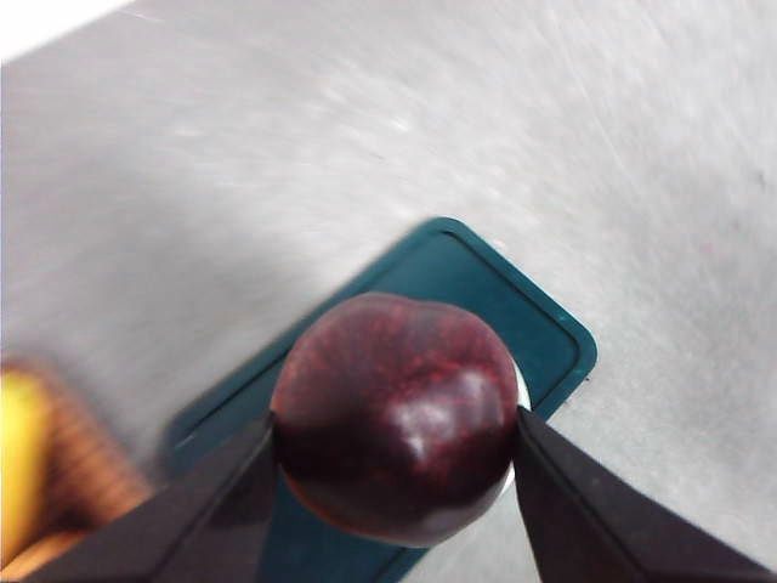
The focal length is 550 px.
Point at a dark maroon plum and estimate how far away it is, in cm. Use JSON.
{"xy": [395, 400], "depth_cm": 10.9}
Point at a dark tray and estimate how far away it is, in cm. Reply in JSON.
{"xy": [443, 264], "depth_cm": 41.4}
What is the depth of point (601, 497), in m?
0.08
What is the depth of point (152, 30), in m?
0.50
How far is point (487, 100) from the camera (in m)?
0.49
